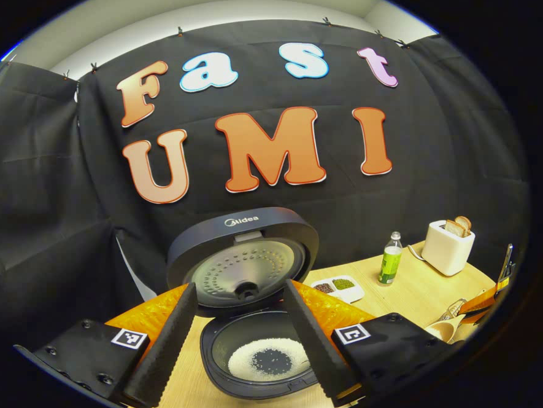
Q1. So is point (310, 249) further from the camera than 12cm, would you say? Write 1 for yes and 0 for no.
A1. 1

Q2. Please compare point (324, 68) and point (210, 263) and say which is nearer to the camera.
A2. Point (210, 263) is closest.

Q3. depth of point (83, 278)
(in centimetres)
A3. Approximately 45.7cm.

